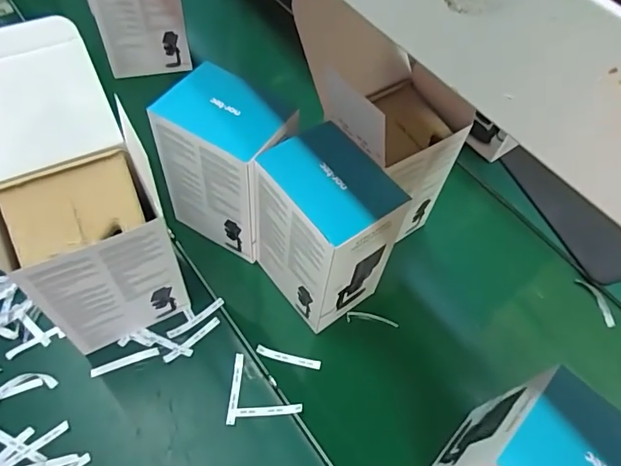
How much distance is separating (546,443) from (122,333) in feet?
1.666

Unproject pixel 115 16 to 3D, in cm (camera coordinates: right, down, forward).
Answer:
(-34.2, -38.0, 84.6)

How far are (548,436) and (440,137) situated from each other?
1.175 feet

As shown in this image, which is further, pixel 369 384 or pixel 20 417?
pixel 369 384

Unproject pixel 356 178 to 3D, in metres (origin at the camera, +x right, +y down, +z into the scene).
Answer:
(0.053, -0.062, 0.549)

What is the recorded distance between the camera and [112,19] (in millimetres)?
849

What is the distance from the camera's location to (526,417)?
0.415 meters

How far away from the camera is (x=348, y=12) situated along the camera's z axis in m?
0.586

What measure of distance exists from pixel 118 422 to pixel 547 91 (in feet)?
2.046

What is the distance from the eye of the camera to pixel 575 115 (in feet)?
0.365

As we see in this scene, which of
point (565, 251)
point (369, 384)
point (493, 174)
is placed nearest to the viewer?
point (369, 384)

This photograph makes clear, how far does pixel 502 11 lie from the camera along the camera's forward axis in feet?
0.371

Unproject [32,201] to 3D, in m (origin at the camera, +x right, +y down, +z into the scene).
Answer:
(-0.289, -0.032, 0.502)

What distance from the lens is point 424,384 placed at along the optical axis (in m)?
0.679

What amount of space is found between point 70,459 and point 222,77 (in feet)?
1.629

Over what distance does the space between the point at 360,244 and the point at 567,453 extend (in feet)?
0.879

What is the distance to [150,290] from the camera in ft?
1.930

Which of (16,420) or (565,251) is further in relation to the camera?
(565,251)

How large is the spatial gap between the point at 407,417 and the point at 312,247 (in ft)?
0.989

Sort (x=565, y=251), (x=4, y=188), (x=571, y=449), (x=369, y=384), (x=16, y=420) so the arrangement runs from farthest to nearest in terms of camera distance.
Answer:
(x=565, y=251) > (x=369, y=384) > (x=16, y=420) > (x=4, y=188) > (x=571, y=449)

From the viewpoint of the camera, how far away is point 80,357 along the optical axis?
0.634m

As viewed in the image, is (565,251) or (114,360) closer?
(114,360)

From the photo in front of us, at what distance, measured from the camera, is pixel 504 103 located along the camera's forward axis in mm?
124
